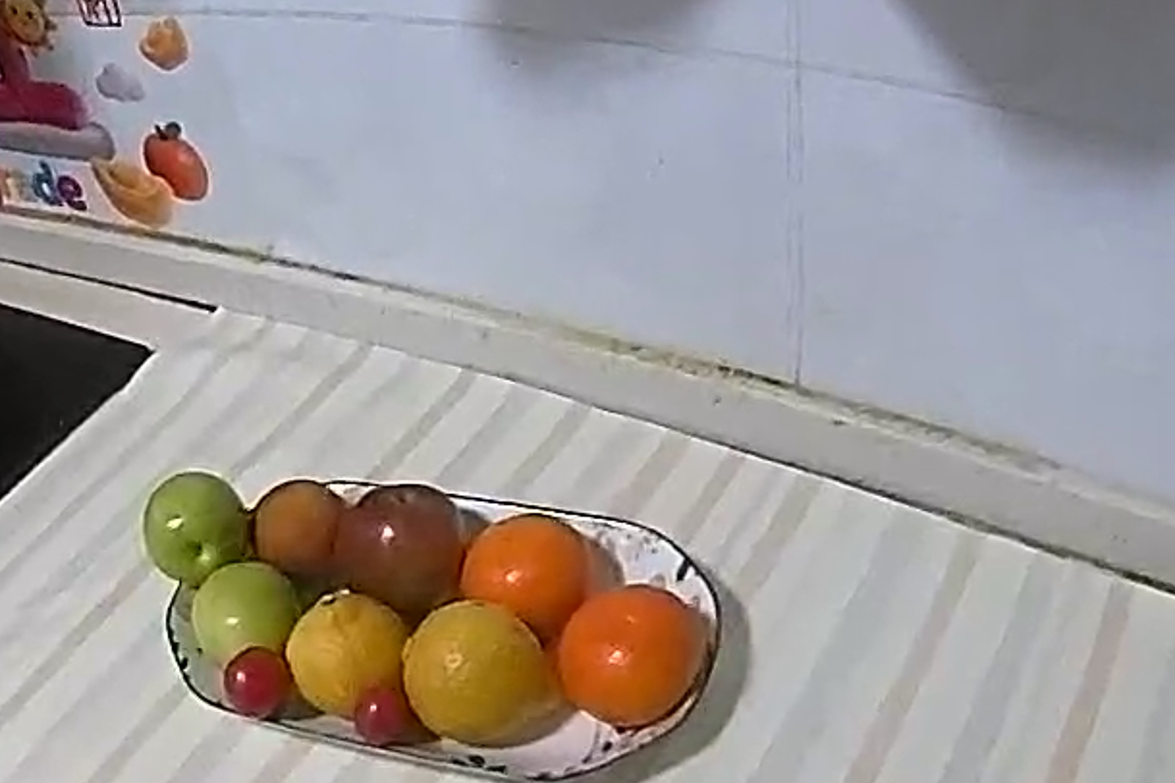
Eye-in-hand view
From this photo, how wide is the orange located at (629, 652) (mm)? 59 mm
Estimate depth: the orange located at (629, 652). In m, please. 0.485 m
